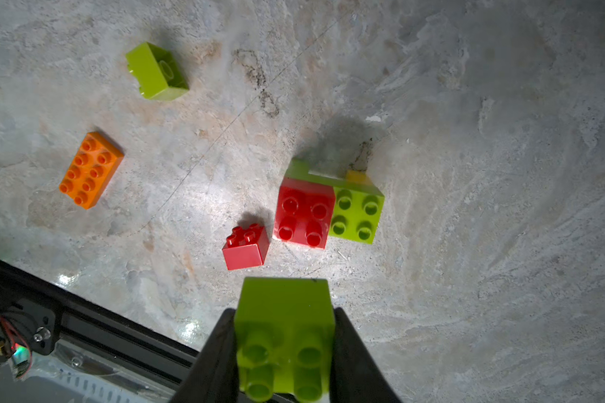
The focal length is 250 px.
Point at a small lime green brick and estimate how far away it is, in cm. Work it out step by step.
Pixel: (284, 318)
Opposite edges: (236, 339), (333, 340)
Size in the image = √((333 − 236)² + (340 − 339)²) = 97 px
True size ≈ 3.0 cm
Distance from the camera = focal length × true size / size in the image = 250 × 3.0 / 97 = 7.7 cm
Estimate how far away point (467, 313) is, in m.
0.235
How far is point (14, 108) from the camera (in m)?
0.221
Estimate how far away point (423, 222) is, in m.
0.215
